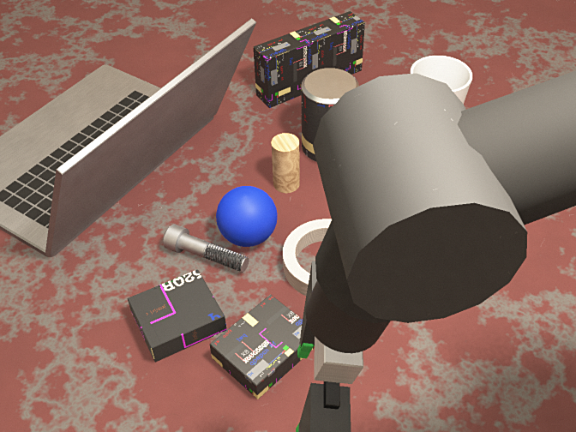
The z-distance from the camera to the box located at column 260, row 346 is 29.1 inches.
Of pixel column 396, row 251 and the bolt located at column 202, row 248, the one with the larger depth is the bolt located at column 202, row 248.
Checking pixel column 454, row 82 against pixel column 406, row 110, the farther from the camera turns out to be pixel column 454, row 82.
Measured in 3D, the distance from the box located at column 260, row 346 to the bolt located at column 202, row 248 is 6.1 inches.
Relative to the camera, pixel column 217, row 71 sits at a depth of 34.7 inches.
